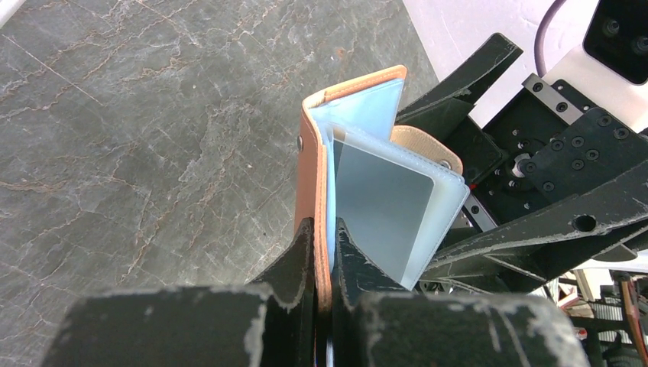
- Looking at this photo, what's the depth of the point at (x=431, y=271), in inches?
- The camera is 6.2 in from the point at (x=431, y=271).
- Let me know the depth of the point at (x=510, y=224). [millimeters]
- 156 mm, roughly.
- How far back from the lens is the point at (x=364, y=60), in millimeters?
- Looks like 444 mm.
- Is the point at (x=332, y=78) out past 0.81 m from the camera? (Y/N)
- N
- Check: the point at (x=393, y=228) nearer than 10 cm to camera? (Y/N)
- N
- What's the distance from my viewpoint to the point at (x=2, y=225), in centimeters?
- The point at (x=2, y=225) sits about 16.6 cm away.
